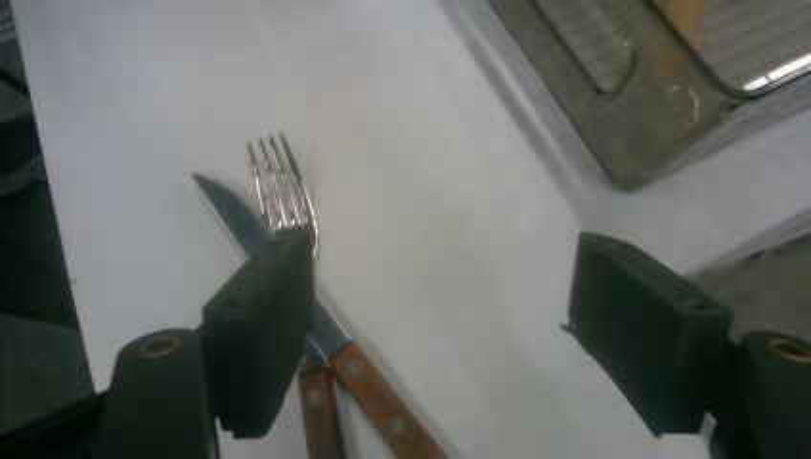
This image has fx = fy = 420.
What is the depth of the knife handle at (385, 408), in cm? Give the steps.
Physical size ≈ 1.3 cm
Edges: (372, 419), (399, 398)
Apparent size = √((399 − 372)² + (419 − 398)²) = 34 px
Distance from the camera = focal length × physical size / apparent size = 420 × 1.3 / 34 = 16.1 cm
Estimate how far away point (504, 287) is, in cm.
18.7
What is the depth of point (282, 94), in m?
0.22
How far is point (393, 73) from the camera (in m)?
0.22
